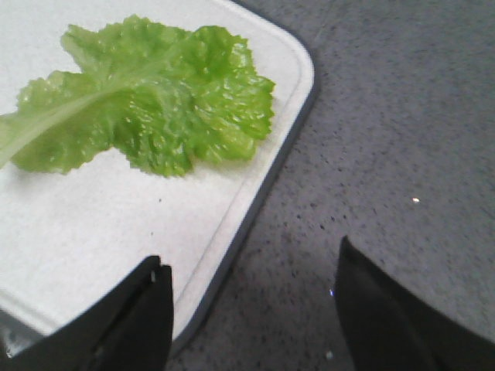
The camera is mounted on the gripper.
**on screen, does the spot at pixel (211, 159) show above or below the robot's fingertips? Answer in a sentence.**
The spot at pixel (211, 159) appears above the robot's fingertips in the photo.

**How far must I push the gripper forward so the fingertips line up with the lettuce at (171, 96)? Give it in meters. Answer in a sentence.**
Only counting the approach direction, the lettuce at (171, 96) is forward of the fingertip plane by 0.119 meters.

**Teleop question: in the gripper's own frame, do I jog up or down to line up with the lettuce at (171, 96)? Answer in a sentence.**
In gripper coordinates, pointing straight at the lettuce at (171, 96) requires the gripper to move up.

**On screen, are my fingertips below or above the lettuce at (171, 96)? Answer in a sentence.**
The fingertips appear below the lettuce at (171, 96) in the frame.

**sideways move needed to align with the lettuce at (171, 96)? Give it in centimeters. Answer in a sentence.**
For the fingers to line up with the lettuce at (171, 96), the hand should shift 4.6 centimeters to the left.

